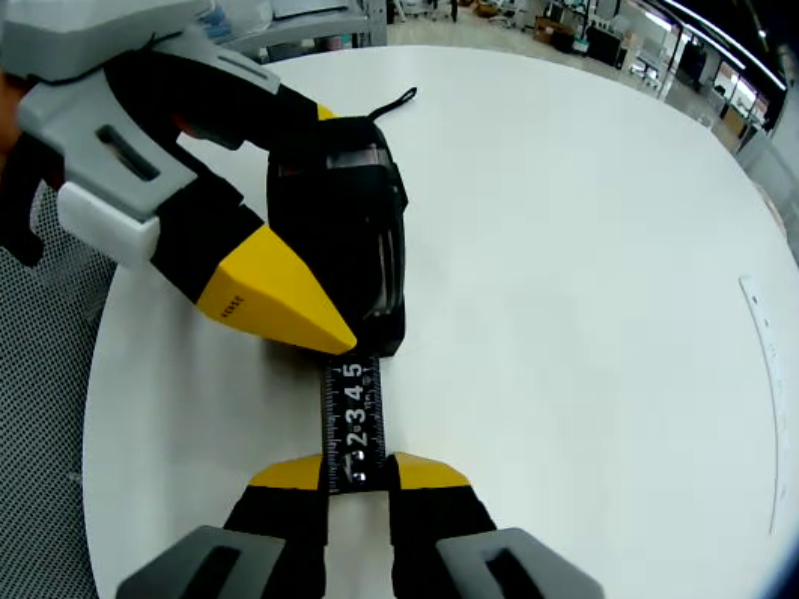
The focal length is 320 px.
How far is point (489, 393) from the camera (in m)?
0.134
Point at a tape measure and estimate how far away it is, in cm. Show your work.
Pixel: (354, 446)
Opposite edges: (323, 425), (383, 421)
Span in the image = √((383 − 323)² + (425 − 421)²) = 60 px
Actual span ≈ 2.3 cm
Depth = focal length × actual span / span in the image = 320 × 2.3 / 60 = 12.3 cm
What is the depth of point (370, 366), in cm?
12.6
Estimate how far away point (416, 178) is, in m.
0.200
